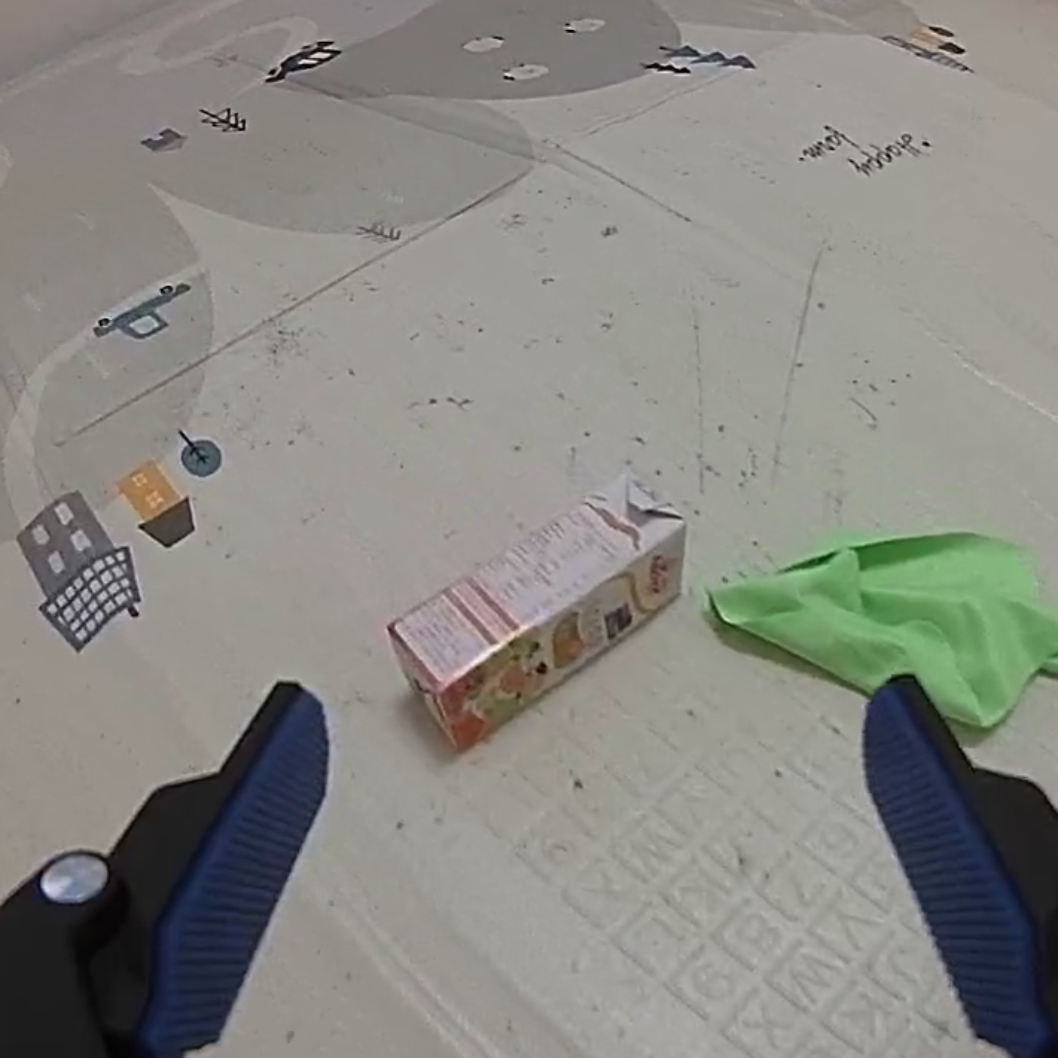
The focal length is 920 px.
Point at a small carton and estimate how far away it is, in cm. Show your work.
Position in the image: (540, 624)
Endpoints: (418, 693), (680, 518)
Apparent span = sqrt((680 - 418)**2 + (693 - 518)**2) = 315 px
Real span ~ 12.2 cm
Distance = focal length * real span / apparent span = 920 * 12.2 / 315 = 35.6 cm
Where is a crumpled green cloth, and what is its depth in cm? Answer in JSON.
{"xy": [909, 628], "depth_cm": 36.7}
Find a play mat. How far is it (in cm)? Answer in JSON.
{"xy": [738, 985], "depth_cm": 27.8}
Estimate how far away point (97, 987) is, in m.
0.062
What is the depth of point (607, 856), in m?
0.314
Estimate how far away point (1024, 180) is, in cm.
61.9
